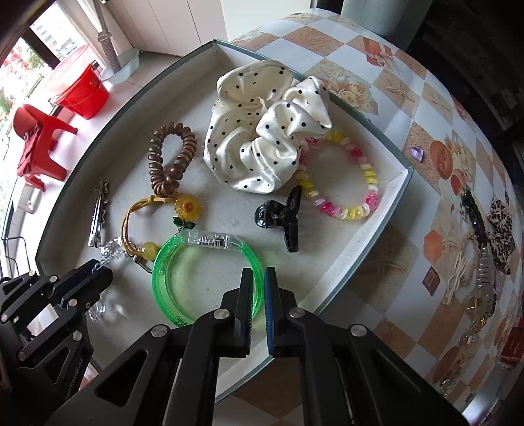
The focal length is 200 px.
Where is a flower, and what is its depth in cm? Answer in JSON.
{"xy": [188, 207], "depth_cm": 13.4}
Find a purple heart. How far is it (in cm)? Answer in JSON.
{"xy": [417, 153], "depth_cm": 14.5}
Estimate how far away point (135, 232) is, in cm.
14.0
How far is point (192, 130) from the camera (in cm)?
15.0
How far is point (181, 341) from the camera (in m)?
0.064
